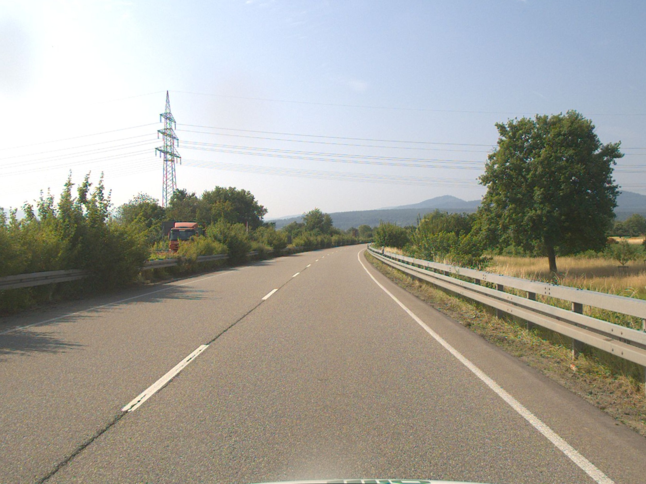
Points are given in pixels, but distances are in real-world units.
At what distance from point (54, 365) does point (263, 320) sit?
5.23 metres

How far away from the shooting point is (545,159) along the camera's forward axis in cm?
6278

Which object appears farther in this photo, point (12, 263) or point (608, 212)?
point (608, 212)

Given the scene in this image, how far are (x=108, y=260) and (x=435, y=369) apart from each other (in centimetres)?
1413

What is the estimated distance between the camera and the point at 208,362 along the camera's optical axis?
8.52 m

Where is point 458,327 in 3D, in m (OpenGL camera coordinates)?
(2.53, -1.53, -12.17)

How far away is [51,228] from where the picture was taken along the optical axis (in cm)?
1755

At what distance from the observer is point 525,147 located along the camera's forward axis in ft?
225

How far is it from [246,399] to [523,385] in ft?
9.95

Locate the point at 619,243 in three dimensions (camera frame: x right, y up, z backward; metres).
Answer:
(26.91, -0.09, -58.42)

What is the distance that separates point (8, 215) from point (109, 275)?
564 cm

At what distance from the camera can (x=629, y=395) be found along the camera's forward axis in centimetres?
691

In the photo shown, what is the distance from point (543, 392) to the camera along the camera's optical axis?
22.3ft

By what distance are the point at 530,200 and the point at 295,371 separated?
59500 mm

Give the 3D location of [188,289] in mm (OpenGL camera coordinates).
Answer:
(-4599, -1561, -22559)

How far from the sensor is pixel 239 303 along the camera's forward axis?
56.1ft

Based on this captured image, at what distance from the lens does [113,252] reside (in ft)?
63.5

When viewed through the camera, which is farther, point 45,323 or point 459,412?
point 45,323

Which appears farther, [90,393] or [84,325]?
[84,325]

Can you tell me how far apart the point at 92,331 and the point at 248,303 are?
5.71 meters

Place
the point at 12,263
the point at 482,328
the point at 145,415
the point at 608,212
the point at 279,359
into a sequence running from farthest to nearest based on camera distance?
1. the point at 608,212
2. the point at 12,263
3. the point at 482,328
4. the point at 279,359
5. the point at 145,415

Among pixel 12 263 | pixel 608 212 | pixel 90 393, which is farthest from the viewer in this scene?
pixel 608 212

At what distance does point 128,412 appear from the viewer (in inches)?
238
